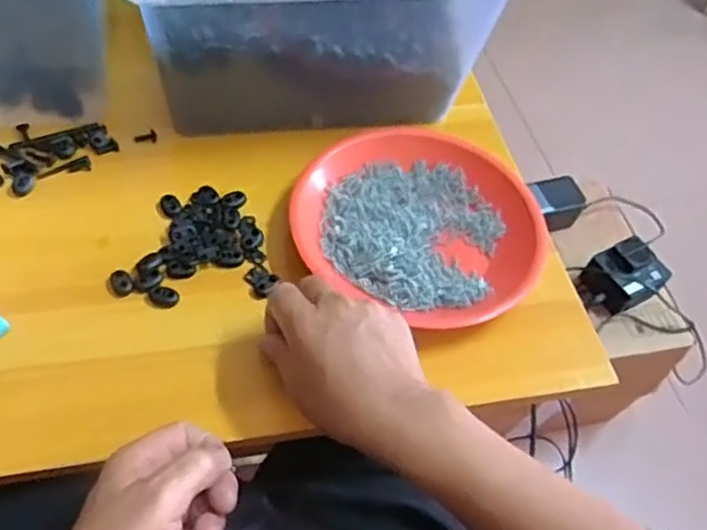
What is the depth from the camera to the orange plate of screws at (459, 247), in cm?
53.3
